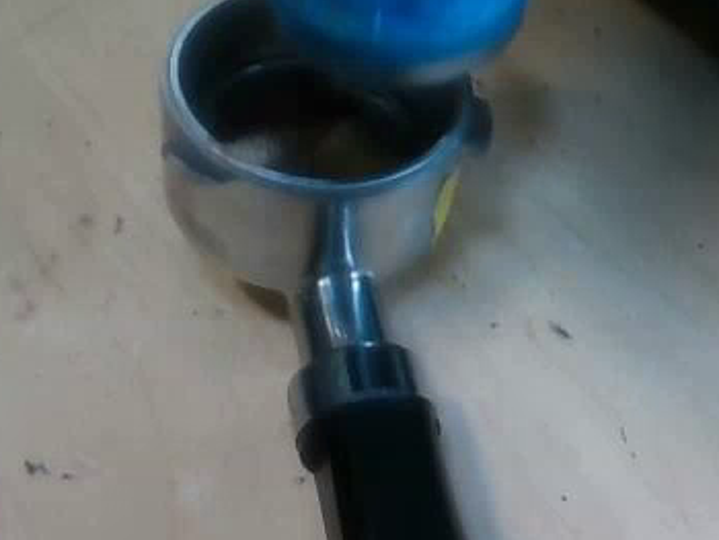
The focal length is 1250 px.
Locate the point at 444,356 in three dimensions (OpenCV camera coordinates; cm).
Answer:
(1.7, 1.7, 24.7)

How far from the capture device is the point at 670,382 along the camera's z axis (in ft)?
0.786

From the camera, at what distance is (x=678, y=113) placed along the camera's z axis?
275mm

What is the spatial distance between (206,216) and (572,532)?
8.9 cm

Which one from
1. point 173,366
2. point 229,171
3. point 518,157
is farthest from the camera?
point 518,157

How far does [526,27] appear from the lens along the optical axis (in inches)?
11.49

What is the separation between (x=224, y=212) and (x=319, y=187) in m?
0.021

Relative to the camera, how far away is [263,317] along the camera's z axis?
25.5 cm

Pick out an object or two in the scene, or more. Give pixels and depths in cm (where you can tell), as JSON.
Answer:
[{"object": "basket", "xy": [307, 163]}, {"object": "wooden table", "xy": [699, 417], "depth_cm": 23.5}]

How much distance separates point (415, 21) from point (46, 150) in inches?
4.00

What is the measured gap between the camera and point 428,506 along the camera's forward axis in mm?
203

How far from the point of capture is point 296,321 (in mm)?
238

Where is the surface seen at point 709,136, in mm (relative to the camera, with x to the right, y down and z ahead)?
(77, -29, 271)

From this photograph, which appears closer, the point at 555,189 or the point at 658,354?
the point at 658,354

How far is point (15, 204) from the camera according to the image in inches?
10.85

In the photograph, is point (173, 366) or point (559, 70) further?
point (559, 70)

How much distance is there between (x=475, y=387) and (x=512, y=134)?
2.48 inches

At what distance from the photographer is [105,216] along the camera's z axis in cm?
27.2
